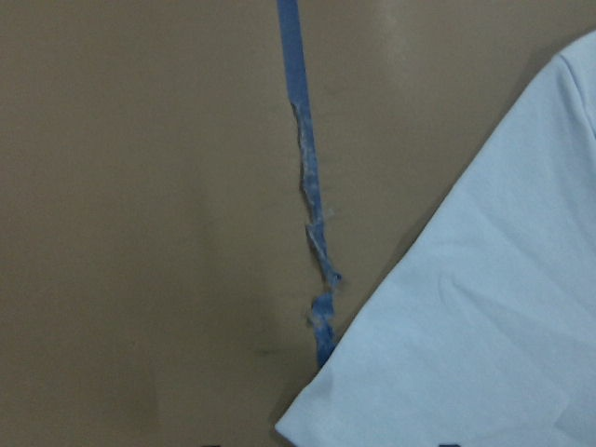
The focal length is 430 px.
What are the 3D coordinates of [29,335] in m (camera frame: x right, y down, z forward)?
(-0.104, 0.042, 0.167)

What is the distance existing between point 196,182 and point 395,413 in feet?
0.44

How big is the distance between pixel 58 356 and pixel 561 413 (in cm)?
22.8

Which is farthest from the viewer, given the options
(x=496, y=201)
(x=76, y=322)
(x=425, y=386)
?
(x=496, y=201)

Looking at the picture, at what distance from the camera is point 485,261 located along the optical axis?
0.21m

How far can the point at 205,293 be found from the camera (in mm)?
183

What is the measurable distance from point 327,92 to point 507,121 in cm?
9.7

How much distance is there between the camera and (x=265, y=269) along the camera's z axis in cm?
19.0

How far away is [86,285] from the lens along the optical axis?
174mm

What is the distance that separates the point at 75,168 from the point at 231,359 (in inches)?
4.04

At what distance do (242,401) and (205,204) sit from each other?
0.278ft

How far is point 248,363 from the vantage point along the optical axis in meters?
0.18

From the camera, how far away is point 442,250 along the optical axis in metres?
0.21

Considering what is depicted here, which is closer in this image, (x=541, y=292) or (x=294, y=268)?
(x=294, y=268)

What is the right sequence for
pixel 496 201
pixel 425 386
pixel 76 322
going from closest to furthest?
1. pixel 76 322
2. pixel 425 386
3. pixel 496 201

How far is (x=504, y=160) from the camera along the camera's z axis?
0.22 meters

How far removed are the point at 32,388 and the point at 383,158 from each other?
0.18m

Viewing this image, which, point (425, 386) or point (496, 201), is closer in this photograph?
point (425, 386)

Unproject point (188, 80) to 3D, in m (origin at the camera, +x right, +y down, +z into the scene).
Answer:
(-0.049, -0.065, 0.195)

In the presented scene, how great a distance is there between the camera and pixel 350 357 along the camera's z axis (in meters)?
0.19

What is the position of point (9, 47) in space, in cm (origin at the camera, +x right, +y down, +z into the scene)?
(-12.1, -7.5, 18.0)

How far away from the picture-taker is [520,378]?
0.678 feet
